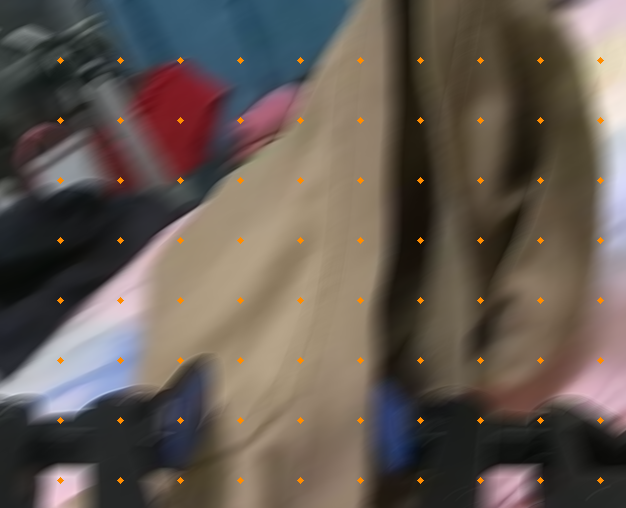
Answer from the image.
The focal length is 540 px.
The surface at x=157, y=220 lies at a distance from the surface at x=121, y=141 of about 61 centimetres.
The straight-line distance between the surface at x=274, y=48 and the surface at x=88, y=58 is 66 centimetres.
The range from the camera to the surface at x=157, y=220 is 71 centimetres.
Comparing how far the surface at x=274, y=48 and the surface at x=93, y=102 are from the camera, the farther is the surface at x=274, y=48.
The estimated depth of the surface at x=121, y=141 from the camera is 122 centimetres.
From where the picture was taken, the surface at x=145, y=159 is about 133 centimetres away.
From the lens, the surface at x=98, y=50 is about 135 centimetres away.
